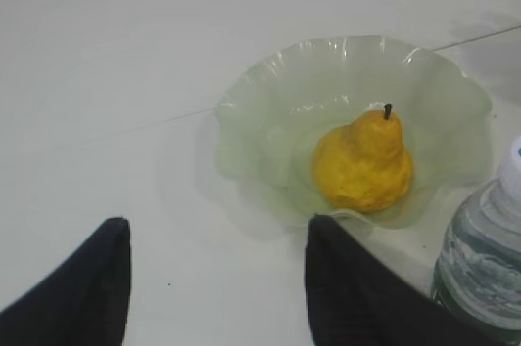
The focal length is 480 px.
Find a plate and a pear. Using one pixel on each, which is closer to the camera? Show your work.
Plate: pixel (257, 102), depth ≈ 45.6 cm
Pear: pixel (362, 161), depth ≈ 34.7 cm
Comparison: 34.7 < 45.6
Answer: pear
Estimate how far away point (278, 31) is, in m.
0.59
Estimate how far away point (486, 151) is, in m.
0.35
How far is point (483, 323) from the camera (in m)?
0.24
